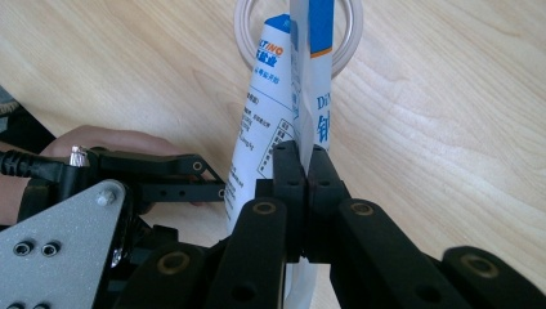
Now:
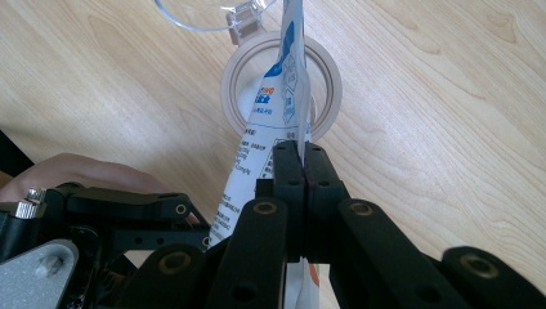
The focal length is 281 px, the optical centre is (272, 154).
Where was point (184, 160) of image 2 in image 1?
[200, 122]
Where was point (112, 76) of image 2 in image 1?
[124, 42]
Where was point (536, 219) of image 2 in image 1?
out of view
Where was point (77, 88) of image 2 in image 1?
[91, 56]
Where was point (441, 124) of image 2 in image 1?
[470, 67]
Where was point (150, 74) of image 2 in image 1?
[161, 36]
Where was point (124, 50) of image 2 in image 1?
[134, 15]
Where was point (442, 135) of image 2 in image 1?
[472, 79]
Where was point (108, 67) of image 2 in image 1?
[120, 33]
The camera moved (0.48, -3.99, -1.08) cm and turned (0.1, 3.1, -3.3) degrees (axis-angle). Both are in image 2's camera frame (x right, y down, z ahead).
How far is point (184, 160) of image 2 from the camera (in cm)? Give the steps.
Match in image 1: (200, 122)
Lens distortion: small
Corrected for the turn = (200, 122) rotated by (-0.1, -3.1, 3.3) degrees = (186, 117)
Parallax in y = 117 − 160 = -43 px
Pixels from centre = 117 − 154 = -37 px
Depth = (focal length × move down − pixels from centre × move ahead) ÷ parallax = (281 × (-3.99) − (-37) × (-1.08)) ÷ (-43) = (-1121.19 − 39.96) ÷ (-43) = -1161.15 ÷ (-43) = 27.0 cm
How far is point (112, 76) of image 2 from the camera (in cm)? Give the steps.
Match in image 1: (124, 42)
Lens distortion: small
Corrected for the turn = (124, 42) rotated by (-0.1, -3.1, 3.3) degrees = (111, 30)
Parallax in y = 30 − 76 = -46 px
Pixels from centre = 30 − 154 = -124 px
Depth = (focal length × move down − pixels from centre × move ahead) ÷ parallax = (281 × (-3.99) − (-124) × (-1.08)) ÷ (-46) = (-1121.19 − 133.92) ÷ (-46) = -1255.11 ÷ (-46) = 27.3 cm
